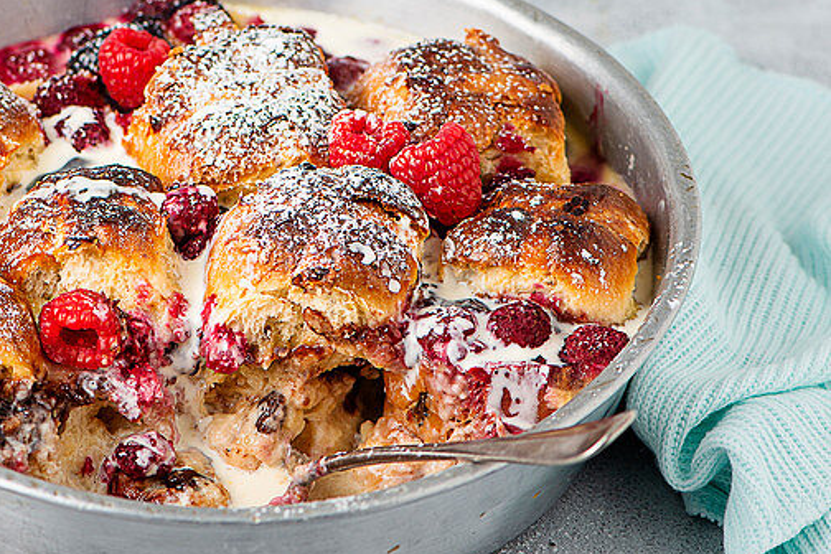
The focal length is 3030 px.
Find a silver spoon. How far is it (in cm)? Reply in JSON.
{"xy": [474, 452], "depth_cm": 76.8}
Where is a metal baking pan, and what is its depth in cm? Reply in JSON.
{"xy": [162, 536], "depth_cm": 76.2}
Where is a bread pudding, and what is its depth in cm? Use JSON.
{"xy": [216, 251], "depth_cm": 83.5}
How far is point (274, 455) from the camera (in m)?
0.814
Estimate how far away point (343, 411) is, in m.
0.836
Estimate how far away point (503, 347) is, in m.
0.811
